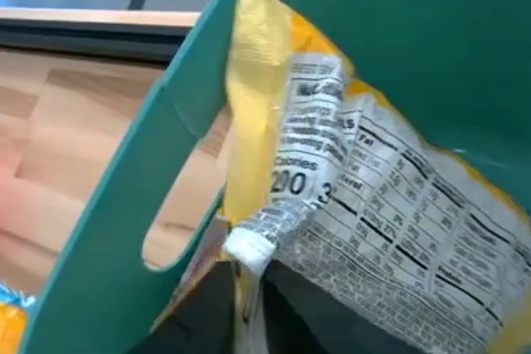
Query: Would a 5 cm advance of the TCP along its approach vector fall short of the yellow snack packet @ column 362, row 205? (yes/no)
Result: No.
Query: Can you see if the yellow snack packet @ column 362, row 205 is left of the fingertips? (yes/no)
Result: No.
